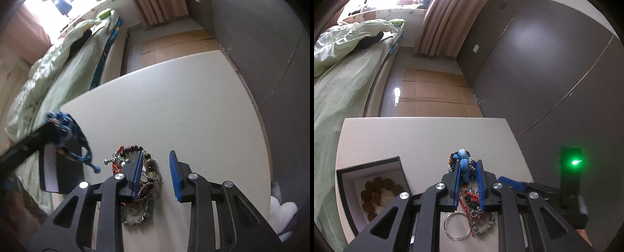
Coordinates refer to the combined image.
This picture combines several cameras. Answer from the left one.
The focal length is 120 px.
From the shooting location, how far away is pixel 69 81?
35.5cm

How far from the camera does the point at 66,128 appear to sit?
95 millimetres

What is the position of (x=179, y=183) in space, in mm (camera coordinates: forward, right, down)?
(73, 16, 40)

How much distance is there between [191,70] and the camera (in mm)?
173

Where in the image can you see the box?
(50,174)

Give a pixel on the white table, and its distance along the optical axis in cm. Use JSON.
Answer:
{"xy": [184, 108], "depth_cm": 15.6}

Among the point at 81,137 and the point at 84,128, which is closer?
the point at 81,137

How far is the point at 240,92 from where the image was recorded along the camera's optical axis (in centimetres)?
13.3

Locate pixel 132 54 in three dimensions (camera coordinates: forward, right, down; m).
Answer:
(1.013, -0.225, -0.684)

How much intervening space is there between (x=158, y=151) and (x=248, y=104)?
0.456 feet

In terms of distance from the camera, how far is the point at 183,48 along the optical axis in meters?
0.82

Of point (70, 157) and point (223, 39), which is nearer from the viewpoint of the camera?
point (70, 157)

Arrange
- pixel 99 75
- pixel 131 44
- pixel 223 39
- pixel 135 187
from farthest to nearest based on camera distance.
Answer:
1. pixel 131 44
2. pixel 223 39
3. pixel 99 75
4. pixel 135 187

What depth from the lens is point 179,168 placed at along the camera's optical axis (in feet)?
0.29

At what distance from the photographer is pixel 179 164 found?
94 mm

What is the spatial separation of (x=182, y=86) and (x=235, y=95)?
0.267 feet

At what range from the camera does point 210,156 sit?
0.12 meters

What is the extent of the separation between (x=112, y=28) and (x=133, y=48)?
36.1 centimetres

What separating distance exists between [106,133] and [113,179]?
12.8cm

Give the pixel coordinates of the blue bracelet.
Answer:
(77, 147)
